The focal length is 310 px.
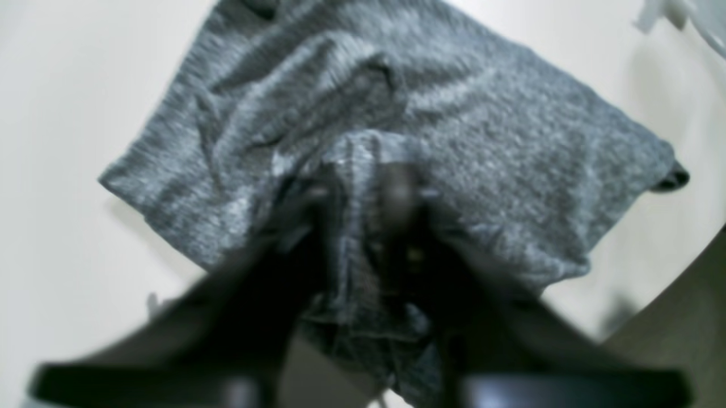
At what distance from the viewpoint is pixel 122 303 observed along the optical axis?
6.21 inches

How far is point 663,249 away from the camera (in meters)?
0.165

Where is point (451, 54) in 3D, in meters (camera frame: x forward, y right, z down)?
(0.125, 0.033, -0.062)

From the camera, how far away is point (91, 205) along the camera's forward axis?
16.4 cm

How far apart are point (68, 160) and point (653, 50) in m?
0.338

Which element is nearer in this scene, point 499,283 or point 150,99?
point 499,283

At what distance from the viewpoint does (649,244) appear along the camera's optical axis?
0.542ft

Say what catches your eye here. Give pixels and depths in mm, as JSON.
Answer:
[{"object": "t-shirt", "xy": [498, 130], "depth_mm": 120}]

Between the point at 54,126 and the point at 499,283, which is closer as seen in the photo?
the point at 499,283

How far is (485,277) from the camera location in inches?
2.68

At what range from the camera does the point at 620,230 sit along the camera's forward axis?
0.545ft

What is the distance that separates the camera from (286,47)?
14.0cm

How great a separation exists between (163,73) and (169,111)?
45mm

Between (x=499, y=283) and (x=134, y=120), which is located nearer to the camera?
(x=499, y=283)

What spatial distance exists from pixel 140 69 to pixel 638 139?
25.1 cm

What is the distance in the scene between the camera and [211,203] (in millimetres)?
140

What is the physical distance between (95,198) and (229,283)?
15.4cm

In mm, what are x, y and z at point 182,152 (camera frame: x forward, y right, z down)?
(145, -88, -26)
